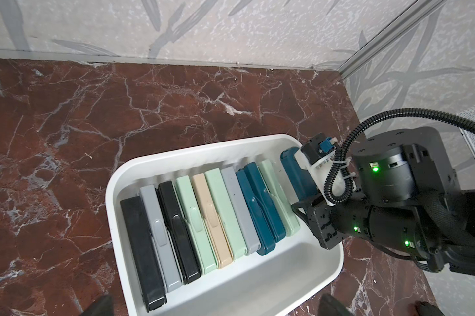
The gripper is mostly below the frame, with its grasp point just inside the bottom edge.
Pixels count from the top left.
**Question:** Would the gripper still be short of the white storage box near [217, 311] after advancing 30 centimeters in the direction it points?
**Answer:** no

**Question:** Left/right offset of the white storage box with respect to the end effector?
**Answer:** I'd say 0.4 centimeters to the right.

**Question:** What vertical jog, in the gripper's frame, puts the fingertips in line with the white storage box?
**Answer:** Should be 22.8 centimeters down.

